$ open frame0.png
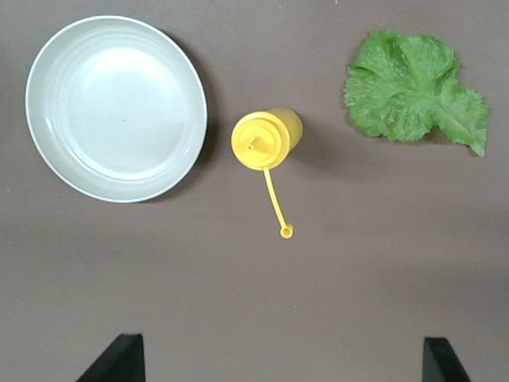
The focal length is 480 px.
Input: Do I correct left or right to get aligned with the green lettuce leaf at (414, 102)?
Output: right
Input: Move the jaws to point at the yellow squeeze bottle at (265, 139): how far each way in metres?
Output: left: 0.03m / up: 0.06m
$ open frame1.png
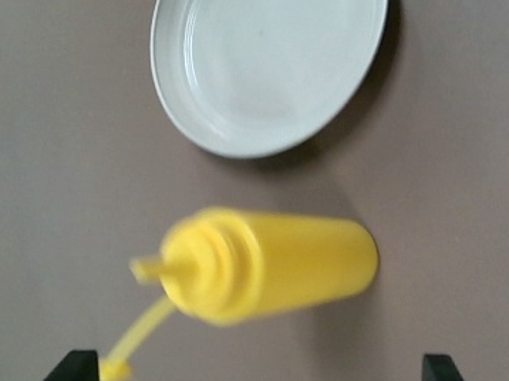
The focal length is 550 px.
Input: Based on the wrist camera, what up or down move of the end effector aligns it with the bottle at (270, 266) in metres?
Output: up: 0.01m
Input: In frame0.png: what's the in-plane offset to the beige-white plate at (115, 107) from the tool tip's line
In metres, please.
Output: left: 0.21m / up: 0.09m
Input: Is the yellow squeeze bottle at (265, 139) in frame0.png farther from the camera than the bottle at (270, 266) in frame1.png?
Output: yes
